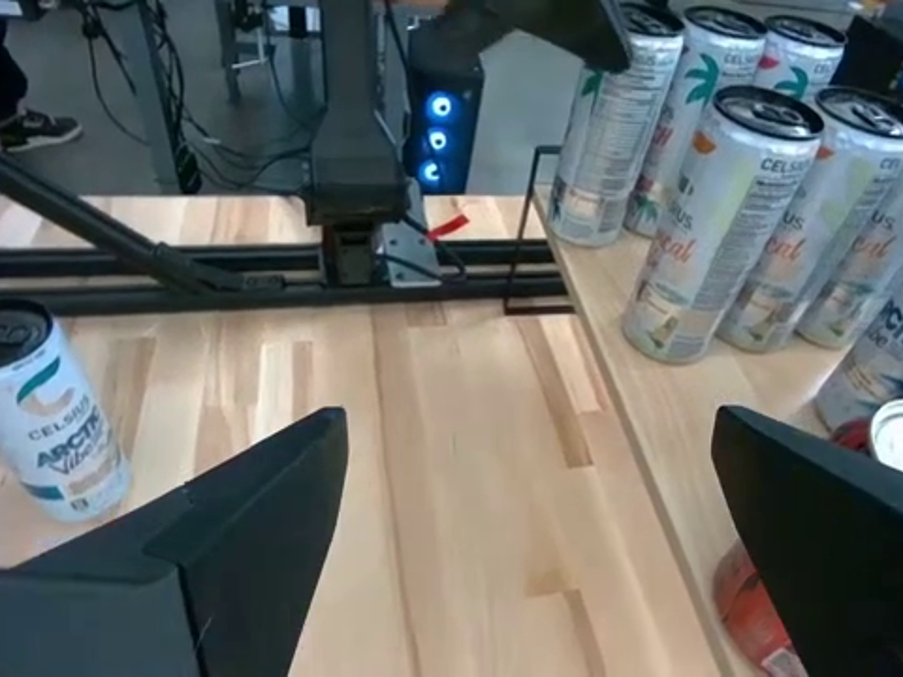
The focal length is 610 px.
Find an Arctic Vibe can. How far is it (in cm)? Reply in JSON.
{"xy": [617, 100], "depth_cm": 37.8}
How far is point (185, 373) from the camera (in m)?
0.509
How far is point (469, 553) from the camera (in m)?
0.431
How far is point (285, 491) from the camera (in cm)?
7.9
